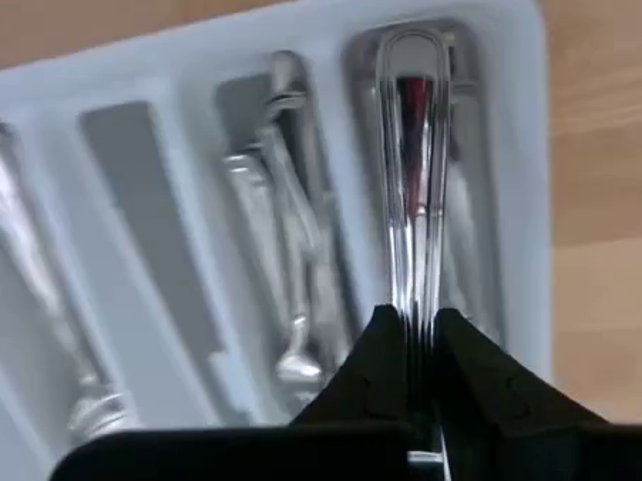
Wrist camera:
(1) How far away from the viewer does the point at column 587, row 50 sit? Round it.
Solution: The point at column 587, row 50 has a depth from the camera of 15 centimeters.
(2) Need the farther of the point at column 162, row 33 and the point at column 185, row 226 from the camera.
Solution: Of the two, the point at column 162, row 33 and the point at column 185, row 226, the farther is the point at column 185, row 226.
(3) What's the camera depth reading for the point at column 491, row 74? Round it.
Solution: The image puts the point at column 491, row 74 at a depth of 16 centimeters.
